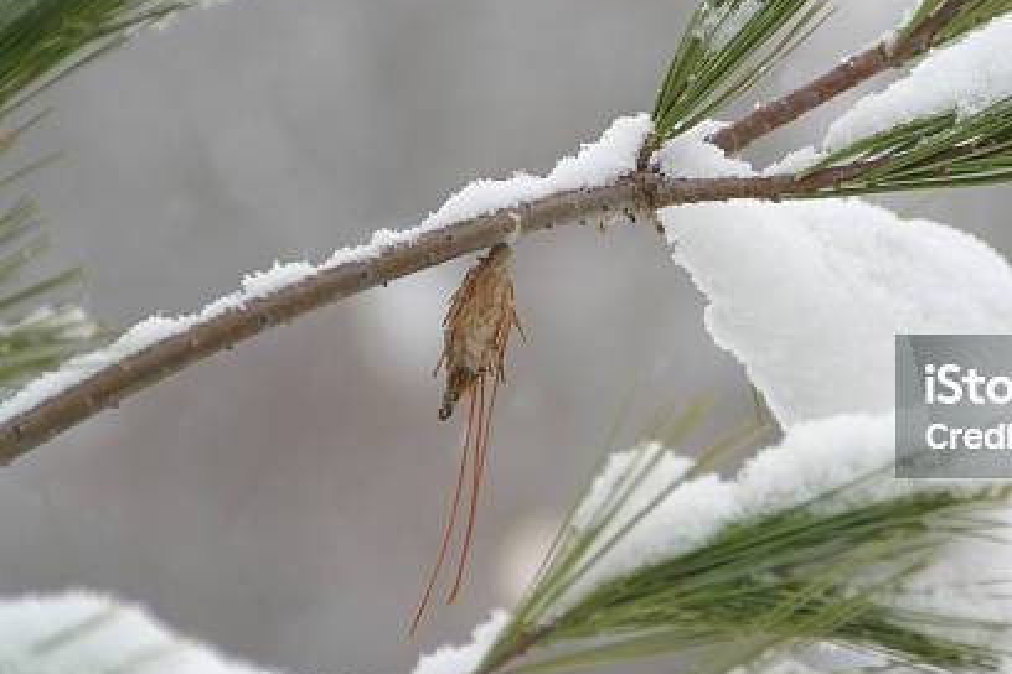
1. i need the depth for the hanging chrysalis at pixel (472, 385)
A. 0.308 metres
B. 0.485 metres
B.
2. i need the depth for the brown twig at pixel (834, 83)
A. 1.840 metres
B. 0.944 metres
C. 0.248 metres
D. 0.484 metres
D.
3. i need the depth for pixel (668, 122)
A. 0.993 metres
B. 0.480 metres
B.
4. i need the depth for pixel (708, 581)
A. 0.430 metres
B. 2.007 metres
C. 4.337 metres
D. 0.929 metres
A.
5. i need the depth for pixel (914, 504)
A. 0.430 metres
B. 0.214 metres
A.
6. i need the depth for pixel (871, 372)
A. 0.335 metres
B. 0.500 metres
B.
